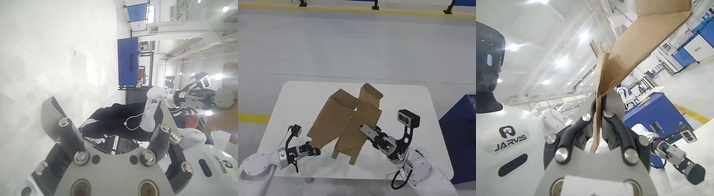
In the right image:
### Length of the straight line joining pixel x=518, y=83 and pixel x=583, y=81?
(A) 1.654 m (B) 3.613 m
(B) 3.613 m

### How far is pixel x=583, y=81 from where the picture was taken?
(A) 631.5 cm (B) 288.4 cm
(A) 631.5 cm

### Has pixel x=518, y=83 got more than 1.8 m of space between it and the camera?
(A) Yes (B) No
(A) Yes

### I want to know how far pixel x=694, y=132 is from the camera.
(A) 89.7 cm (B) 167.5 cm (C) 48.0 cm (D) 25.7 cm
(C) 48.0 cm

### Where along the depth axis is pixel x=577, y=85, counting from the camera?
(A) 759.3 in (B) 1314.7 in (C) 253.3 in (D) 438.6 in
(C) 253.3 in

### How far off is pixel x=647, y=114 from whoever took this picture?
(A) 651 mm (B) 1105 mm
(B) 1105 mm

